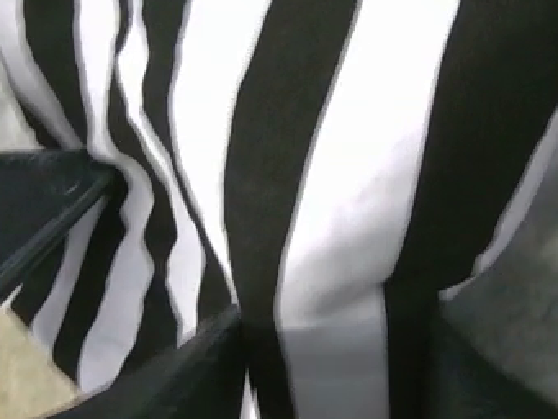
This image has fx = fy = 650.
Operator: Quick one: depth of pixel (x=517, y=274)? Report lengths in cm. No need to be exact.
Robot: roughly 13 centimetres
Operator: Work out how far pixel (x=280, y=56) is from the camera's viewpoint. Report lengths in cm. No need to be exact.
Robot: roughly 13 centimetres
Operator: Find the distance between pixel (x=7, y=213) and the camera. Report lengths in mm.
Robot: roughly 200 millimetres
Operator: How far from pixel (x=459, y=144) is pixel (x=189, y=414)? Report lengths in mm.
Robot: roughly 62 millimetres
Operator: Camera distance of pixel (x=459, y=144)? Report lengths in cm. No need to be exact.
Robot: roughly 11 centimetres
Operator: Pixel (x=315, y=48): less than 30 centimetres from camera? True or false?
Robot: true
